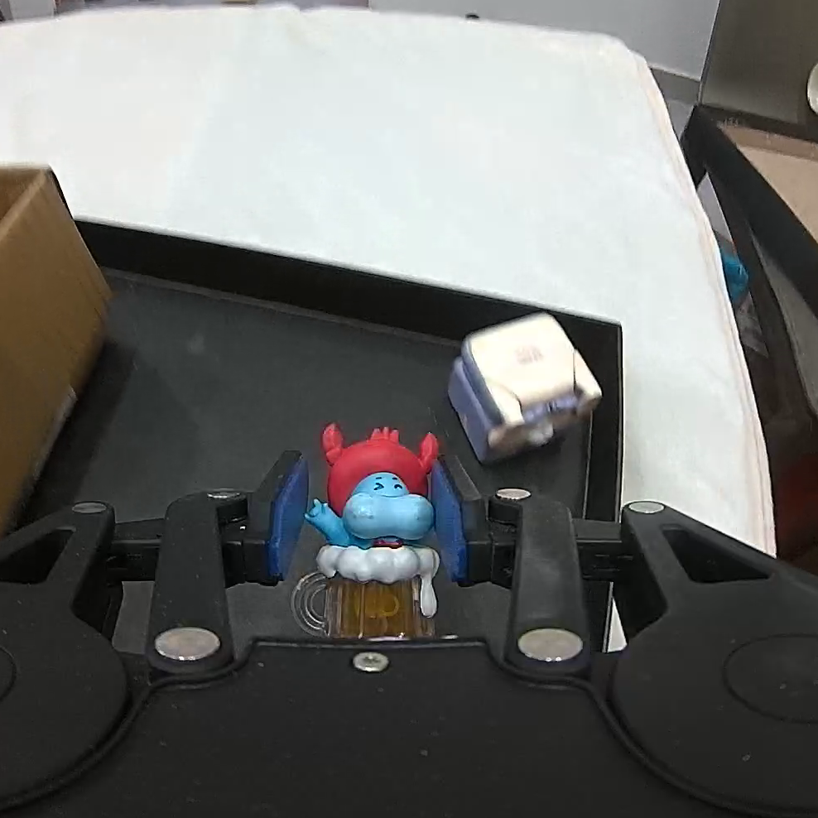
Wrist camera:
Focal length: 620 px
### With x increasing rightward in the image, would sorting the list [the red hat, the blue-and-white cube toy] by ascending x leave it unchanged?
yes

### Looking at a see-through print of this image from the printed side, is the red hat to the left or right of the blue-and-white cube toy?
left

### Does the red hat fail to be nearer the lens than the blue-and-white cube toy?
no

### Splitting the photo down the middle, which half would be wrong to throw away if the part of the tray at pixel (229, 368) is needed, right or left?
left

